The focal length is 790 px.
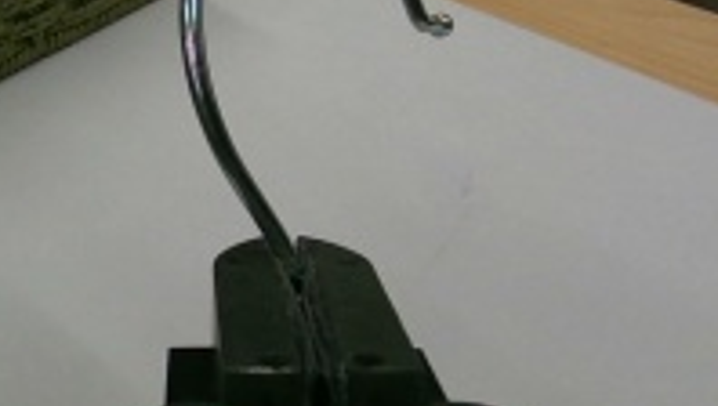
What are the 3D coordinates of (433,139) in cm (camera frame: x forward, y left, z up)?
(28.9, -2.5, 2.2)

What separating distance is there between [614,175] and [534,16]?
13.4cm

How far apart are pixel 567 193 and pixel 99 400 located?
0.532 ft

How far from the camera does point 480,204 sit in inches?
10.48

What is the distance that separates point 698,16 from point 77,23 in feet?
0.907

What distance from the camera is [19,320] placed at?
219mm

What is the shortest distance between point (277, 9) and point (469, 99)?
99 mm

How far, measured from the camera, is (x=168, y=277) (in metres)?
0.236

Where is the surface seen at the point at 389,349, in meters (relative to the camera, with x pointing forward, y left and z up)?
(0.086, -0.003, -0.016)

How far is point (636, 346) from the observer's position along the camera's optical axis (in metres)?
0.229

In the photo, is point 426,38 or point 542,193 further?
point 426,38

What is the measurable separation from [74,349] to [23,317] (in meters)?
0.021

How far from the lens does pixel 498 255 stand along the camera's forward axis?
251 millimetres

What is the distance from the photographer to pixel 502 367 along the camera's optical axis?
0.723 feet

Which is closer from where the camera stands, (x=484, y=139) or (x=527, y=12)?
(x=484, y=139)

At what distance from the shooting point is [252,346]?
8.5 centimetres

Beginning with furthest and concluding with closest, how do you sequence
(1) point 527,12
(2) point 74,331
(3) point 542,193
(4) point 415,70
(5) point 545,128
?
(1) point 527,12, (4) point 415,70, (5) point 545,128, (3) point 542,193, (2) point 74,331

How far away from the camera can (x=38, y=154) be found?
0.274 m

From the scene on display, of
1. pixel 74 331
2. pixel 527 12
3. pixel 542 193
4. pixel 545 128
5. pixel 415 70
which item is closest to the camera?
pixel 74 331

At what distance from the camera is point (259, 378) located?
0.264 ft

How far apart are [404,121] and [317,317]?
20.7 cm

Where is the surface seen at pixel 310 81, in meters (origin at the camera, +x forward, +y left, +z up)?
(0.312, 0.020, 0.047)

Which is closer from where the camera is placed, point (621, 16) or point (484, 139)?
point (484, 139)
